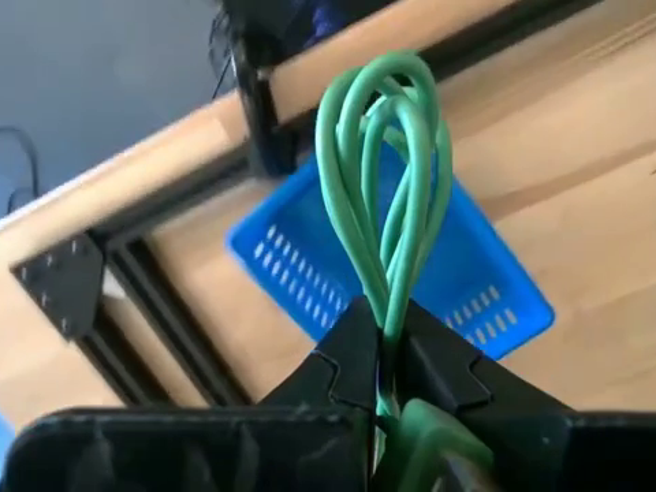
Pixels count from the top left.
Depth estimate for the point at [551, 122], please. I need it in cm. Maybe 25.6 centimeters.
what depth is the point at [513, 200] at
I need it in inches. Estimated at 10.7 inches.
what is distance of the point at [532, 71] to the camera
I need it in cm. Estimated at 24.7 centimeters.
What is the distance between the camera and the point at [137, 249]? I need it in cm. It's 28.3 centimeters away.
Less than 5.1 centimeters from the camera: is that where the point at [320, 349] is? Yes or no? No.
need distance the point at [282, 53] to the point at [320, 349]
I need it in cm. ~20.6 centimeters
